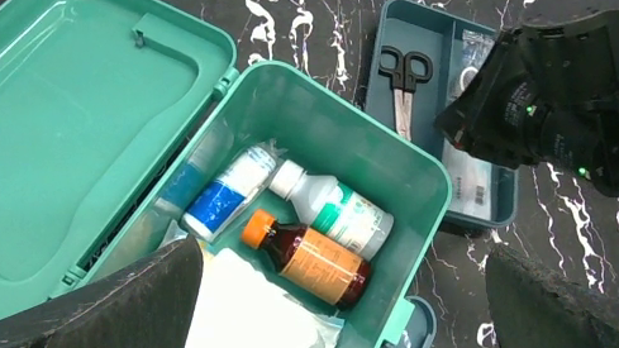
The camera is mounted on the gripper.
Lateral offset, tool tip to the hinged lid near (81, 84) (cm)? No need to be exact. Answer: left 18
What is the fingertip distance to the medicine kit near (104, 104) (cm)? No need to be exact. Answer: 26
Which side of the fingers is the orange cap near (258, 227) on, and how far over (cm)? No need to be exact. Answer: left 6
Should the TCP slide left or right to align with the blue label near (217, 204)? Answer: left
What's the camera's distance to the green label near (339, 195) (cm)? No need to be exact. Answer: 39
